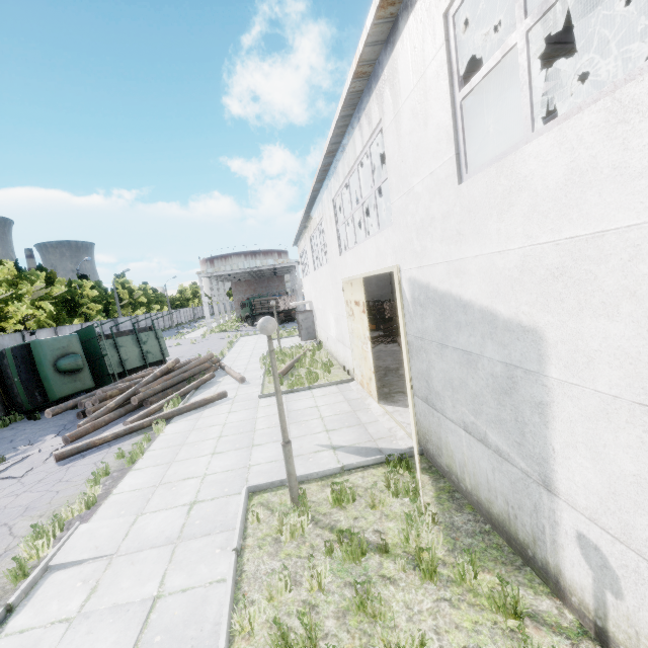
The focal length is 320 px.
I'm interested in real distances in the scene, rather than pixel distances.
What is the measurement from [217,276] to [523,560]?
50604 mm

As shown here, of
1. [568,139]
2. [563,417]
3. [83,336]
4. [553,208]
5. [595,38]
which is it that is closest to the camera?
[568,139]

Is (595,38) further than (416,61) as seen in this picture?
Yes

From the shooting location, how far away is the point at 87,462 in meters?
8.90

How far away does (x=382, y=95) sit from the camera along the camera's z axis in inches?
246

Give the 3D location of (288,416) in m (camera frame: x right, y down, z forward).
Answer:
(-1.13, 2.91, 10.17)

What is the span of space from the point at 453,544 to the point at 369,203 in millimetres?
17624

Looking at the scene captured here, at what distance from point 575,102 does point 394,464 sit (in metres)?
13.1

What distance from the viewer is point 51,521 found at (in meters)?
6.03

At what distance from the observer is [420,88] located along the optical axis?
4.86 meters

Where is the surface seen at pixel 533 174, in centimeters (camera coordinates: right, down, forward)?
(201, -144, 312)

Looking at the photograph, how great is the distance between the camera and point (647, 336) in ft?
7.74

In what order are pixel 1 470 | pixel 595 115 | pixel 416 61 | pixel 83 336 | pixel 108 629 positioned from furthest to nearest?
pixel 83 336 → pixel 1 470 → pixel 416 61 → pixel 108 629 → pixel 595 115

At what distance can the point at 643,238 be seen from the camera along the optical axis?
7.51 ft

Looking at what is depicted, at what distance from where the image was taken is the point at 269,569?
15.0 ft

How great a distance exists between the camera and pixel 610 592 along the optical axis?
9.81 ft

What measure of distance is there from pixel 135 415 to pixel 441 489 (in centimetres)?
1039

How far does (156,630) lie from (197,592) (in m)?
0.56

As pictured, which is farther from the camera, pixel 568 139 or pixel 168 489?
pixel 168 489

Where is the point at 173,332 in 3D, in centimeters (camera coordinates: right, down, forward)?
(-2523, 144, 5438)

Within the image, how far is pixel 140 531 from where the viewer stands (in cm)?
577

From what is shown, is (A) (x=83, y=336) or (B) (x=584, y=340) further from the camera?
(A) (x=83, y=336)

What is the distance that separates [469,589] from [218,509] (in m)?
4.32
